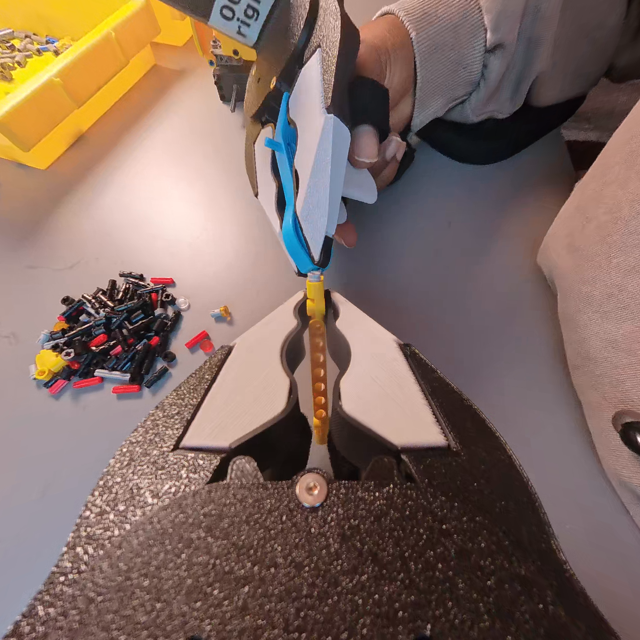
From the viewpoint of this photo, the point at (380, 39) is 16.1 cm away.
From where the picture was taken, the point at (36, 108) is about 21.4 cm away.
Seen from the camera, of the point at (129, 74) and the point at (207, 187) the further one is the point at (129, 74).
